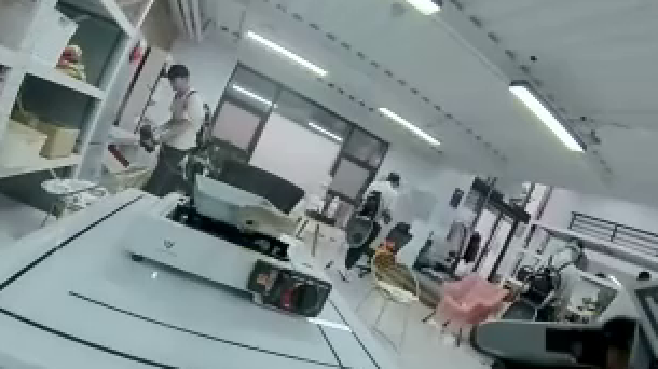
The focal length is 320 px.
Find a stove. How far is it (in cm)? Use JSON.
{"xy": [171, 236], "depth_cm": 45.6}
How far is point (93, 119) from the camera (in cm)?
165.6
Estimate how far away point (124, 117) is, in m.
3.715
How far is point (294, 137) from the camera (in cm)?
495.6
